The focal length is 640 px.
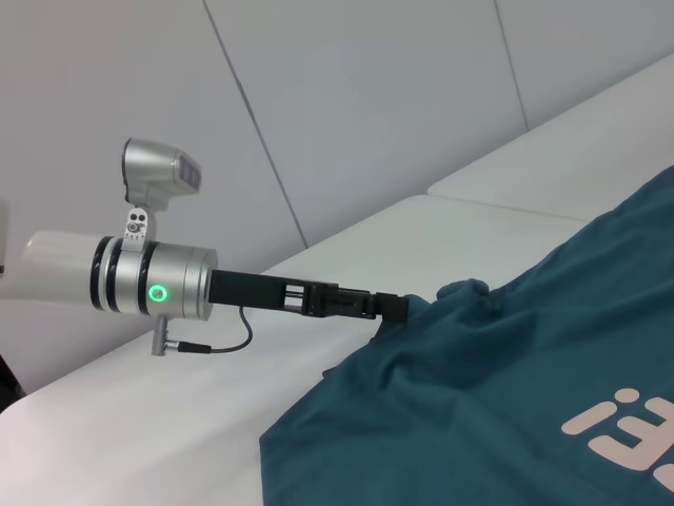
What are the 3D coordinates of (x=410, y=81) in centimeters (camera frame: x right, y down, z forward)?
(9.3, -24.1, 88.7)

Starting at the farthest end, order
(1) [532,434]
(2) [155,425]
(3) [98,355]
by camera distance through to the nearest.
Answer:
(3) [98,355] → (2) [155,425] → (1) [532,434]

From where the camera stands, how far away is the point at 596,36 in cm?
97.8

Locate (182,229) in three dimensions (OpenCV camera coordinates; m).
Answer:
(-0.205, -0.034, 0.820)

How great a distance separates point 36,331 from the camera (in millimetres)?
778

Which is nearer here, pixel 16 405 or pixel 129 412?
pixel 129 412

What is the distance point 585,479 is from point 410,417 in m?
0.120

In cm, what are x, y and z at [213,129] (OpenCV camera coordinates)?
(-16.3, -15.9, 80.4)

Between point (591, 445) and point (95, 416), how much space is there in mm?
471

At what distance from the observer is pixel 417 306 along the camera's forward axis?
52.2cm

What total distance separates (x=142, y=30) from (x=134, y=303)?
432mm

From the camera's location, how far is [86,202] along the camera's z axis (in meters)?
0.764

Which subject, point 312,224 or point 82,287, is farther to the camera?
point 312,224

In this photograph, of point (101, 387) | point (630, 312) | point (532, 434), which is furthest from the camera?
point (101, 387)

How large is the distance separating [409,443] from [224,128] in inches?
20.81

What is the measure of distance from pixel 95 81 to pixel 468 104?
504 millimetres

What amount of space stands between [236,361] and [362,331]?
5.27 inches

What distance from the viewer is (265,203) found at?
857 mm

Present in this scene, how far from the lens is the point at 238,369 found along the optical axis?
608mm

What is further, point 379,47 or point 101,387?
point 379,47

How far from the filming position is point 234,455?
0.482 metres

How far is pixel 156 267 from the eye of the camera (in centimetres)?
43.4

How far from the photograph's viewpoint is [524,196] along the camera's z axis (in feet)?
2.401
